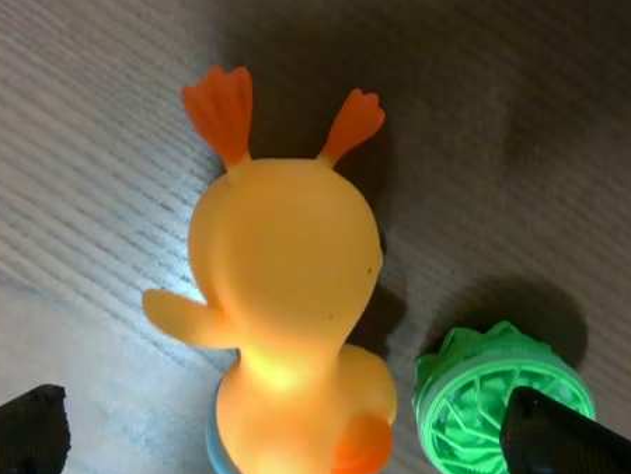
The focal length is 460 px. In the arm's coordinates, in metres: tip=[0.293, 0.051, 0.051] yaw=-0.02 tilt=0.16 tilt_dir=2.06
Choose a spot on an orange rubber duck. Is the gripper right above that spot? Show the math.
Orange rubber duck: at (282, 237)
Where the gripper would land: (280, 360)
Error right in the image: about 0.000 m
Error up in the image: about 0.032 m
Image right, in the arm's axes = (cos(yaw), sin(yaw)) = (cos(-0.02), sin(-0.02)) = (1.000, -0.020)
Image up, in the arm's axes = (-sin(yaw), cos(yaw)) = (0.020, 1.000)
Move = error right * image right + error up * image up = 0.000 * (1.000, -0.020) + 0.032 * (0.020, 1.000) = (0.001, 0.032) m
New position = tip + move = (0.293, 0.051) + (0.001, 0.032) = (0.294, 0.083) m
Distance to move = sqrt(0.001^2 + 0.032^2) = 0.032 m
Lined up (within 0.02 m)? 0.032 >= 0.02, so no
